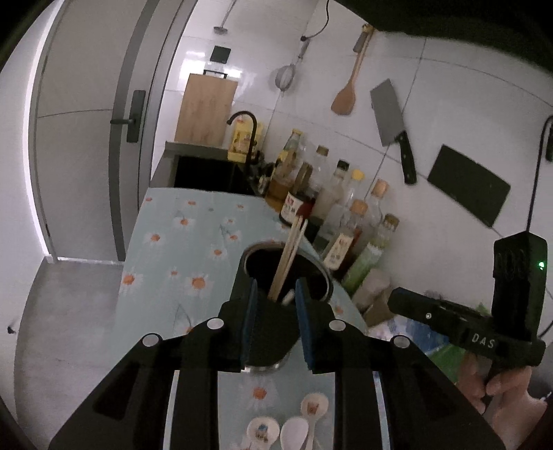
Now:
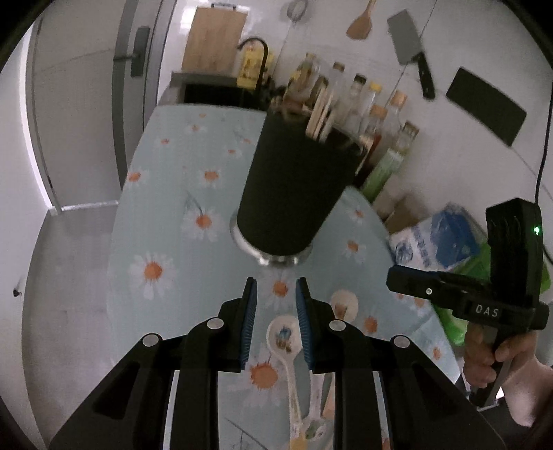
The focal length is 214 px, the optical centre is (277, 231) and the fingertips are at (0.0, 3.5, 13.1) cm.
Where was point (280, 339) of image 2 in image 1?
[258, 433]
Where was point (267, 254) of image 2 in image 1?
[250, 364]
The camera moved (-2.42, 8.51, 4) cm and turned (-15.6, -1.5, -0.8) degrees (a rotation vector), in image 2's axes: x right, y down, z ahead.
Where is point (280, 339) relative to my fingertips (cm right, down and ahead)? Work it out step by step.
Same point in image 1: (258, 433)
Lens distortion: too large to triangulate
Depth by eye ≈ 20.3 cm
Right of the camera ≈ 0.2 cm
Down from the camera ≈ 11.2 cm
From the fingertips = (right, down, depth) - fingertips = (0.2, 11.2, 20.3) - (0.0, 3.5, 13.1) = (0.2, 7.7, 7.2) cm
Between the fingers? no
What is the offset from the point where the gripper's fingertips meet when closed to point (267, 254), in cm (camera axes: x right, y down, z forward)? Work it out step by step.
Same point in image 1: (250, 364)
Lens distortion: too large to triangulate
Depth by eye ≈ 25.9 cm
Right of the camera = (x - centre x) × depth / focal length = (267 - 277) × 25.9 / 214 = -1.2 cm
Down from the camera = (y - centre y) × depth / focal length = (254 - 231) × 25.9 / 214 = 2.8 cm
From the fingertips = (right, down, depth) - fingertips = (-1.2, 2.8, 25.9) - (0.0, 3.5, 13.1) = (-1.2, -0.7, 12.8) cm
Between the fingers? no
